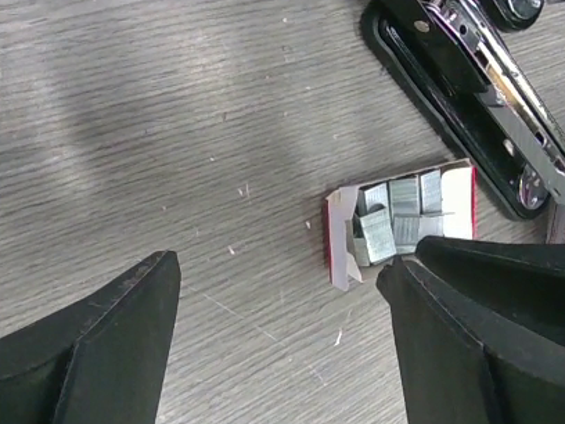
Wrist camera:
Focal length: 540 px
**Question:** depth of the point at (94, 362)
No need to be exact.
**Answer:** 3 inches

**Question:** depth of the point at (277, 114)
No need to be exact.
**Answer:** 8 inches

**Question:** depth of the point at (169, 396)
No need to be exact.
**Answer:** 8 inches

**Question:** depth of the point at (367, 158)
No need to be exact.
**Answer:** 9 inches

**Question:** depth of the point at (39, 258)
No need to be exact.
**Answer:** 7 inches

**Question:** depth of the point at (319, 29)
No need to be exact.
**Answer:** 8 inches

